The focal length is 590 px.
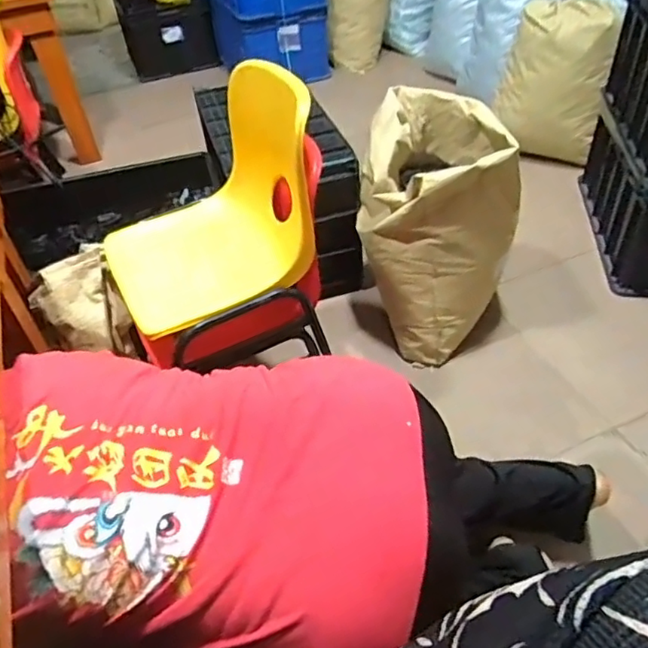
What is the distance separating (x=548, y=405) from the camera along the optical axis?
136.4cm

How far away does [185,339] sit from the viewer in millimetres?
1042

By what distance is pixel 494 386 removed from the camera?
1.43 meters

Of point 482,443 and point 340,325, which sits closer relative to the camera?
point 482,443

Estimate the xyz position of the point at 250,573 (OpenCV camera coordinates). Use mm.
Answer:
(-74, 251, 602)

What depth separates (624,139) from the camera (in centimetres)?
160.0

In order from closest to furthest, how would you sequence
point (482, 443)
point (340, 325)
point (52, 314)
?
point (52, 314)
point (482, 443)
point (340, 325)

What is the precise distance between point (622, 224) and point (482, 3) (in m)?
1.19

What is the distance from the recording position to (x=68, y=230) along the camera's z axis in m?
1.67

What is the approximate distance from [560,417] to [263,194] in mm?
827

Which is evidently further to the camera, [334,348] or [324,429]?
[334,348]

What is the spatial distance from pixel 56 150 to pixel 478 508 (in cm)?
222.6

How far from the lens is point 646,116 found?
143.4cm

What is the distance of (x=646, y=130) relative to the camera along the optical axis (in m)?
1.46

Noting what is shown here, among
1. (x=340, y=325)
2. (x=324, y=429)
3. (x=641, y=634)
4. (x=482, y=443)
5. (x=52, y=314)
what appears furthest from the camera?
(x=340, y=325)

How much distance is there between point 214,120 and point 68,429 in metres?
1.16

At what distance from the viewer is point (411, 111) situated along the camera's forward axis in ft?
4.56

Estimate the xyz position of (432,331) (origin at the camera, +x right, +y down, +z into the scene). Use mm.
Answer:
(262, 19, 1428)

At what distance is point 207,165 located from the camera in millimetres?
1646

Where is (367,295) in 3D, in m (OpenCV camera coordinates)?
(0.119, -0.078, 1.615)

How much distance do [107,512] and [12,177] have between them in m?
1.37

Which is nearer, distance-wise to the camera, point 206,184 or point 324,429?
point 324,429

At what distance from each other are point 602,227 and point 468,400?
74.6cm
